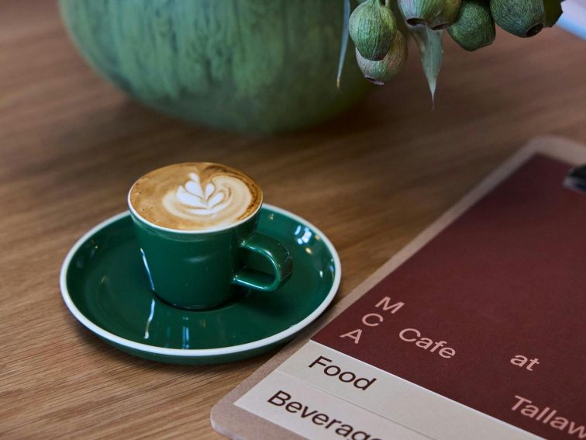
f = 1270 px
The green espresso cup @ (204, 235) measures 8.3 centimetres across.
The physical length of the coffee crema @ (195, 196) comes to roughly 7.6 centimetres.
In the real world, the longest dimension of the green saucer @ (188, 332) is about 15.5 centimetres.
In this image, the depth of the green saucer @ (188, 332) is roughly 70.4 centimetres.
